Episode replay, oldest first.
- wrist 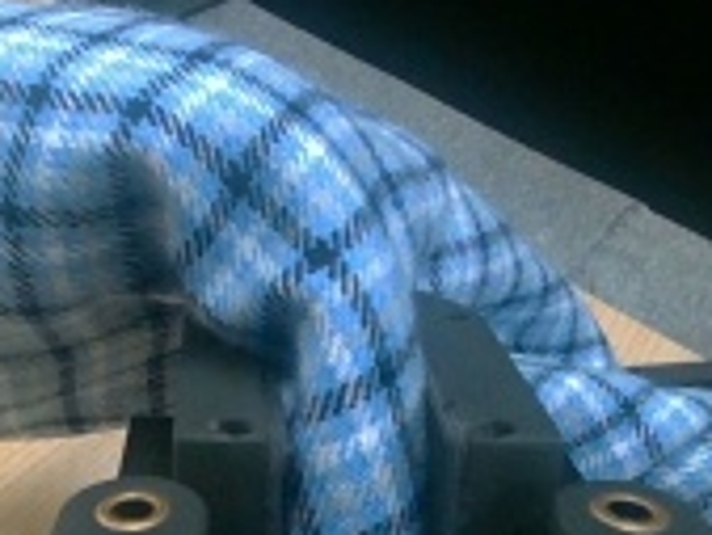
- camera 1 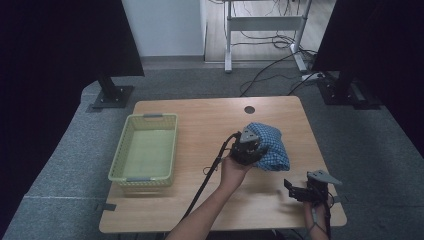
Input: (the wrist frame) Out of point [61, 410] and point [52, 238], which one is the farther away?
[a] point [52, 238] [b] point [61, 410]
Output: [b]
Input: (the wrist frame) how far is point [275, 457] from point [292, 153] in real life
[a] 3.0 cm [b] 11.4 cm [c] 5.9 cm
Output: [a]
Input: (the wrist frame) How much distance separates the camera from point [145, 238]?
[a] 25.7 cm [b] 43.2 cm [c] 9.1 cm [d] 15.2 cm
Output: [c]
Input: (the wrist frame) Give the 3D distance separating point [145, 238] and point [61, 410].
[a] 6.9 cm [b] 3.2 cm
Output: [b]
